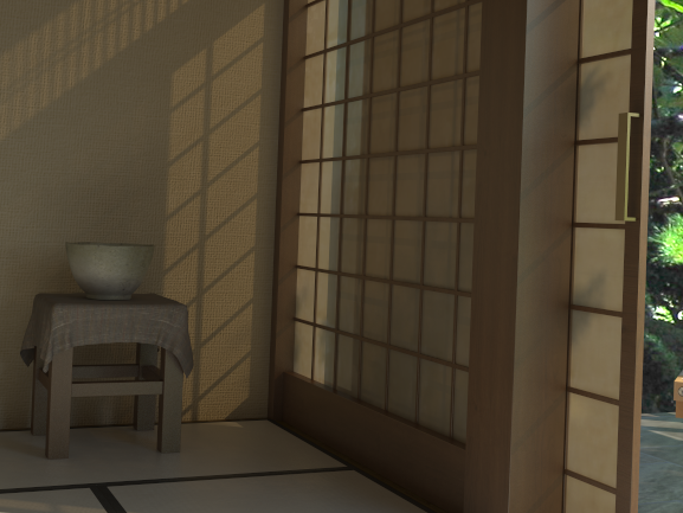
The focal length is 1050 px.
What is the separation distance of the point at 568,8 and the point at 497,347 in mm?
1052

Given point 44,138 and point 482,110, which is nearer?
point 482,110

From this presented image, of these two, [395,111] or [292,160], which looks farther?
[292,160]

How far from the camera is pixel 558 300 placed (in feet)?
10.5

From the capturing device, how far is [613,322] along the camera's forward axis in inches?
119

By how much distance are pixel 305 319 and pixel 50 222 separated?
124 cm

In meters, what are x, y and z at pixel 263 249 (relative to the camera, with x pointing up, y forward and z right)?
(0.04, 5.04, -0.37)

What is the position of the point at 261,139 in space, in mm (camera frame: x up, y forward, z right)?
(562, 5005, -385)

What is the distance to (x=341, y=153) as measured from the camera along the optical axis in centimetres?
457

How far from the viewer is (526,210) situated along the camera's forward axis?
123 inches

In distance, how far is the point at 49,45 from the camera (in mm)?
4587

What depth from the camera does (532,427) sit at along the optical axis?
3.17m

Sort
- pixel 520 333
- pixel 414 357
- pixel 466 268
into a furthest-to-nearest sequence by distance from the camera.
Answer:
pixel 414 357 > pixel 466 268 > pixel 520 333

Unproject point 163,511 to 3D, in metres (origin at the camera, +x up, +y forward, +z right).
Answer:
(-0.82, 3.42, -0.57)

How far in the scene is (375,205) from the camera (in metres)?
4.24

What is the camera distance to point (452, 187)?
3.67 meters

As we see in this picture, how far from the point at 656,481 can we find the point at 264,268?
2.00 metres

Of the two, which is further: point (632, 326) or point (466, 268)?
point (466, 268)

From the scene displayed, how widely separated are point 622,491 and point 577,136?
104 cm

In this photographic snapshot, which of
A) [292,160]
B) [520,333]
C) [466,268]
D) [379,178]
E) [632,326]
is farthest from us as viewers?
[292,160]

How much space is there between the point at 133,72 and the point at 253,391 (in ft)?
5.26

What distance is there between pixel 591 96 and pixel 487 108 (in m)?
0.33

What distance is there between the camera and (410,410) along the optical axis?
3.94 m
